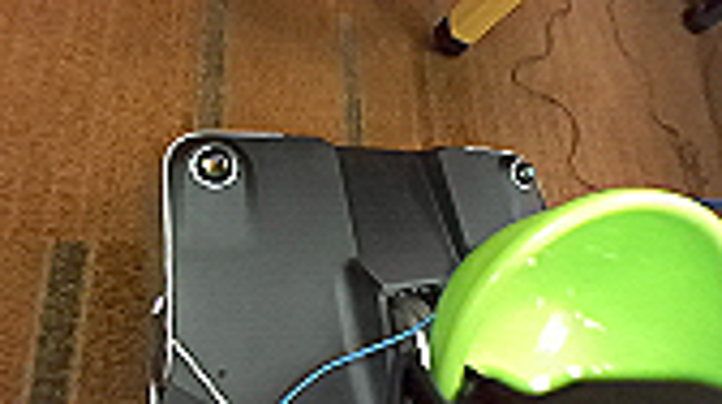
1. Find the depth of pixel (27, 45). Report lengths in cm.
Maybe 66.8 centimeters.
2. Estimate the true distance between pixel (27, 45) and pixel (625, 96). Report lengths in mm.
Looks like 1926 millimeters.
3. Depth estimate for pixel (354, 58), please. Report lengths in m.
Somewhere near 0.992 meters.
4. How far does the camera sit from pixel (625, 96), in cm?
Estimated at 161.6 centimeters.
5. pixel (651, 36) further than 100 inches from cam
no
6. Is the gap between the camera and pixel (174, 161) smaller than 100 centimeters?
yes
